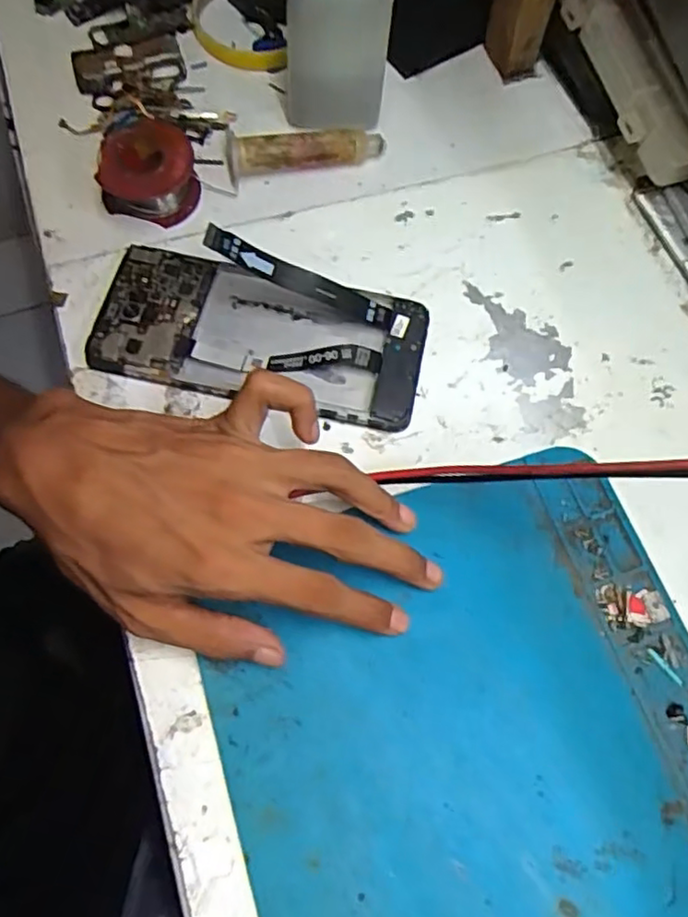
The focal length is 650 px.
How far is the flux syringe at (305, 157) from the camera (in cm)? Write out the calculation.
Edges: (227, 166), (383, 137)
Real size: about 8.9 cm
Size in the image = sqrt((383 - 227)^2 + (166 - 137)^2) = 159 px
Depth = focal length * real size / size in the image = 650 * 8.9 / 159 = 36.4 cm
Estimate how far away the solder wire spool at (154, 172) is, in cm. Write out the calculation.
Edges: (152, 117), (152, 223)
Real size: about 5.7 cm
Size in the image = 223 - 117 = 106 px
Depth = focal length * real size / size in the image = 650 * 5.7 / 106 = 35.0 cm
